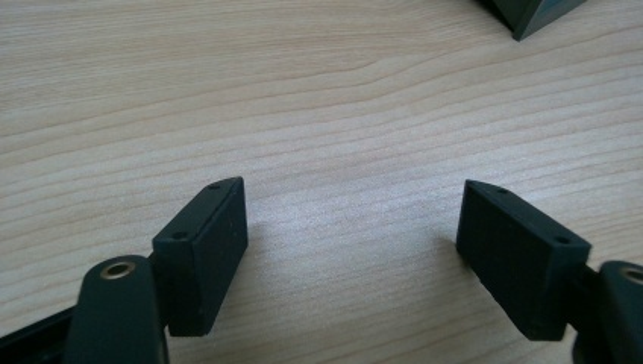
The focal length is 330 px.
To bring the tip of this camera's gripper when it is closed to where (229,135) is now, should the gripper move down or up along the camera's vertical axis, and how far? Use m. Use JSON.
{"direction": "up", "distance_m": 0.026}

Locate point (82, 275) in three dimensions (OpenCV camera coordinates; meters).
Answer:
(-0.075, 0.029, 0.103)

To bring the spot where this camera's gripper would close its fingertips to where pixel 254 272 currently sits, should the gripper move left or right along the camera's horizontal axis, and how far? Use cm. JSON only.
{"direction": "left", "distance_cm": 3.1}

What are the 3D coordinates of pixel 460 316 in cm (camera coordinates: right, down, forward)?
(4.1, 4.0, 9.8)

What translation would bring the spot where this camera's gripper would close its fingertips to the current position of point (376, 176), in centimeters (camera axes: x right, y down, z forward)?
(1.1, -0.9, 0.7)

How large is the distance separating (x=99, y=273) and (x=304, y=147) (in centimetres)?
7.9

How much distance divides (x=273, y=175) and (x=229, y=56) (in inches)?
2.62

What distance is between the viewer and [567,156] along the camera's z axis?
125 millimetres

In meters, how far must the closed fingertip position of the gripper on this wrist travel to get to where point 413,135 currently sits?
0.040

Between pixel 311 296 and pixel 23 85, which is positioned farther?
pixel 23 85

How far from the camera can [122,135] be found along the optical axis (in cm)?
12.8

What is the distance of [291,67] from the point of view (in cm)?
14.6

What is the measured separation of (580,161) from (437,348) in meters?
0.091

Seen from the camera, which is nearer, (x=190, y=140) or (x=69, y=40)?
(x=190, y=140)

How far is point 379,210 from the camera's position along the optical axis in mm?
114

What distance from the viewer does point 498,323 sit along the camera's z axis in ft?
0.315

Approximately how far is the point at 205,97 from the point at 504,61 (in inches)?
5.28

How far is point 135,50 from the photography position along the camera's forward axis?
0.151m

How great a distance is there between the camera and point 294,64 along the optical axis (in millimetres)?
148

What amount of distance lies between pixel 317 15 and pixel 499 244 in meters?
0.139

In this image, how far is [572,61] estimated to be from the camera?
150 millimetres

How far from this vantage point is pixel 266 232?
0.110 metres

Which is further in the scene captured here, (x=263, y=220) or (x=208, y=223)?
(x=263, y=220)

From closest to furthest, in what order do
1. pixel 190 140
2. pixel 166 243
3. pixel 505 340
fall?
1. pixel 166 243
2. pixel 505 340
3. pixel 190 140

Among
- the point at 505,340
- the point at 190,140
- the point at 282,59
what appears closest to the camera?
the point at 505,340

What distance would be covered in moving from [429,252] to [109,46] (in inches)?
6.53

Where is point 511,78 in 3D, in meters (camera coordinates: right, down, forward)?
(0.084, -0.046, 0.145)
